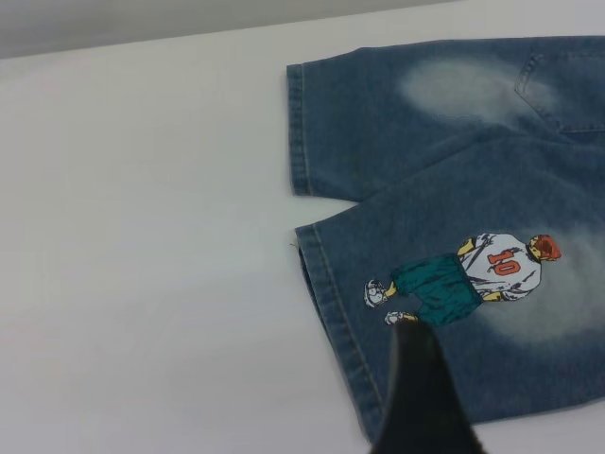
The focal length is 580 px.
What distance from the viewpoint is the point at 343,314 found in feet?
1.550

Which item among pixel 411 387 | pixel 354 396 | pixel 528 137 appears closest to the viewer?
pixel 411 387

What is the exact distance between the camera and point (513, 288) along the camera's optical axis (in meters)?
0.474

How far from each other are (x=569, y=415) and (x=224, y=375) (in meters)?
0.259

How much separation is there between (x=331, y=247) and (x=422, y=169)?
0.375ft

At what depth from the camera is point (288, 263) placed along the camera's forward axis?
1.682 feet

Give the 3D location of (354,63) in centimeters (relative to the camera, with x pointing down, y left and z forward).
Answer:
(-19.0, -5.0, 64.7)

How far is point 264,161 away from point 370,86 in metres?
0.145

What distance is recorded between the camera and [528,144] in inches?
21.67

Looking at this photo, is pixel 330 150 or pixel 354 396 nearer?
pixel 354 396

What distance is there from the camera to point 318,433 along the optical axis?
0.426 m

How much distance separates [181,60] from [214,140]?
140 millimetres

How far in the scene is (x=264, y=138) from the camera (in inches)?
23.69

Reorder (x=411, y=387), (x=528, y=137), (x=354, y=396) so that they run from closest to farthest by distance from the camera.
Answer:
(x=411, y=387) < (x=354, y=396) < (x=528, y=137)

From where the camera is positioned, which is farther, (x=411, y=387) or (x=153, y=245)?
(x=153, y=245)

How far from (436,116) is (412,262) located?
0.591 feet

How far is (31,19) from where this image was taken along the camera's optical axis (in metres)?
0.716

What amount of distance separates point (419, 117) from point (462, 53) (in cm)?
11.9

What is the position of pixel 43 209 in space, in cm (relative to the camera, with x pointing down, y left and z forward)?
(-2.3, 25.3, 55.7)

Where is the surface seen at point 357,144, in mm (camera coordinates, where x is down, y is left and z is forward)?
(-90, -49, 577)

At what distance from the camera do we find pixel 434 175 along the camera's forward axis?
529 millimetres

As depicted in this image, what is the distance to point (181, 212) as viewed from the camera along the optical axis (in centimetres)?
55.0

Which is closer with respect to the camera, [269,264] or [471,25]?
[269,264]
